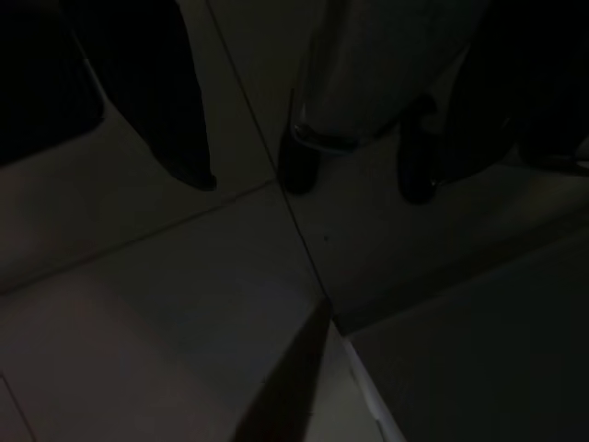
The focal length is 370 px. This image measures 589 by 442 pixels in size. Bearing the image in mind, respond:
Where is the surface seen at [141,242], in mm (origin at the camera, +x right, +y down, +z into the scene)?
(-262, 28, 625)

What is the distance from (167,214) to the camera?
0.620 meters

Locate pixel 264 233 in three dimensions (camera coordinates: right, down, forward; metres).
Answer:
(-0.050, 0.012, 0.625)

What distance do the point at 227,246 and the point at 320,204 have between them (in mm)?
174

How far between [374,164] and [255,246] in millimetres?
246

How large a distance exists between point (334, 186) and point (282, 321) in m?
0.251

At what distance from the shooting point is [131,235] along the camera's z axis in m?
0.624

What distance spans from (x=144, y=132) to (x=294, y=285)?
1.849 ft

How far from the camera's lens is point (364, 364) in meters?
0.500

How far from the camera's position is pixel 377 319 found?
0.587m

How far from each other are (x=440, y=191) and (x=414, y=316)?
0.737 feet

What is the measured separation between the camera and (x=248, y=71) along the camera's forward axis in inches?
23.69

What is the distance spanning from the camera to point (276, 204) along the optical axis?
0.621 meters

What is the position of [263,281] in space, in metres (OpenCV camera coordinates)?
(-0.052, 0.095, 0.630)

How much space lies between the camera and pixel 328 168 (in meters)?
0.618

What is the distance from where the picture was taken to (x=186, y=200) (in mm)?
618

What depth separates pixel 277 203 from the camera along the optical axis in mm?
621

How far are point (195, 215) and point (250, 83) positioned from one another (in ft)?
0.784
